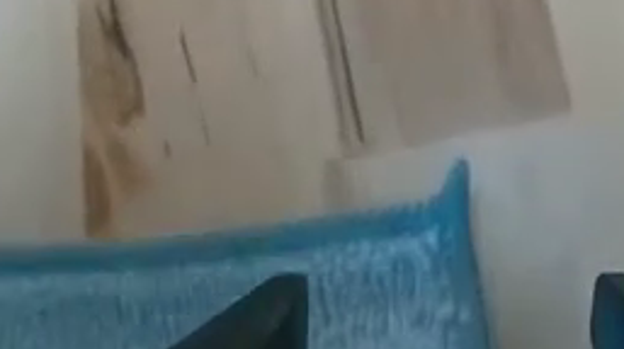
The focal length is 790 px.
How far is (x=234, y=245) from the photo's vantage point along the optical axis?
136 millimetres

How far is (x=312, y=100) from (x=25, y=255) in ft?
0.190

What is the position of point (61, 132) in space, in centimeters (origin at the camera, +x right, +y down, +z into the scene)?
(-4.7, -0.8, 15.4)

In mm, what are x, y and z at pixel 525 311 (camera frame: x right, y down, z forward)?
(34, 22, 122)

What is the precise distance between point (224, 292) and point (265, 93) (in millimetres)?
37

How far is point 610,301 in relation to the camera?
0.315ft

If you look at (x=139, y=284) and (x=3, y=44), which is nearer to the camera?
(x=139, y=284)

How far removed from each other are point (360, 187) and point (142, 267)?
4.0 cm

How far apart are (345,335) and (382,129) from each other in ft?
0.119

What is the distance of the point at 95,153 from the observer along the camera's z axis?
0.151 metres

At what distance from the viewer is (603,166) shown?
0.125 metres

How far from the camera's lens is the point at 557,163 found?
12.7 cm

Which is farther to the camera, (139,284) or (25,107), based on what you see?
(25,107)

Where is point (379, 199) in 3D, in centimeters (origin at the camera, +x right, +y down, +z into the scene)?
(1.2, 0.4, 13.3)

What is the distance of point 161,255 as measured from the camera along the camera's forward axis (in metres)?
0.139

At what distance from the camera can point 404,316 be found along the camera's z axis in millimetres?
124

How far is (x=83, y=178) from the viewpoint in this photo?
5.90 inches

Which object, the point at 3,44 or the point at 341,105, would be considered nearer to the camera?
the point at 341,105

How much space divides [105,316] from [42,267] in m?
0.015

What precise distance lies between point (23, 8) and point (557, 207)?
4.43 inches

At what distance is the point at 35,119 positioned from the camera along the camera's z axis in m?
0.156
